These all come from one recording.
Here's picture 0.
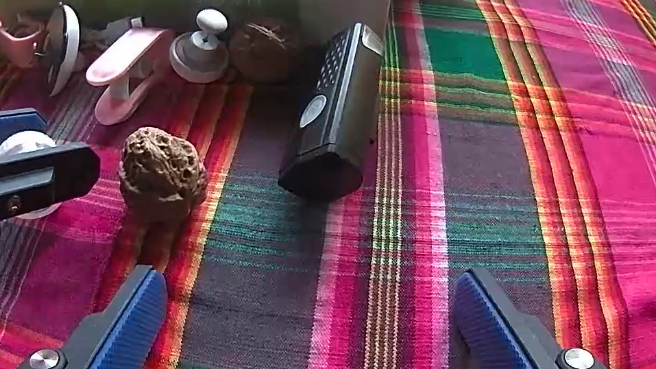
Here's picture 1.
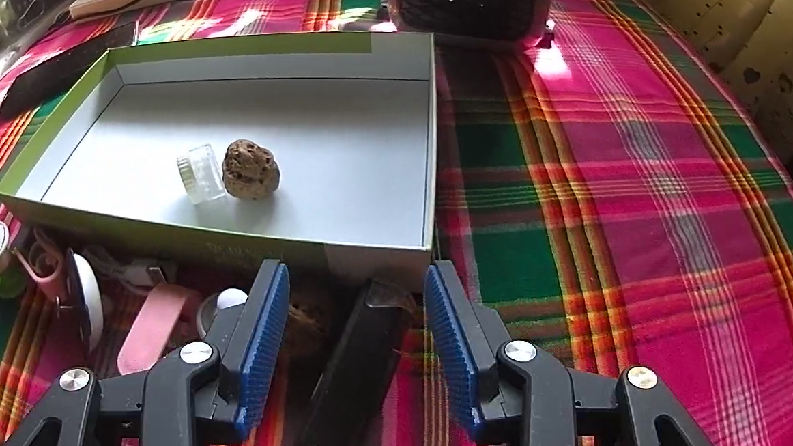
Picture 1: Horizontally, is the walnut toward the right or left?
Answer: left
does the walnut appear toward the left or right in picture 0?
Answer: left
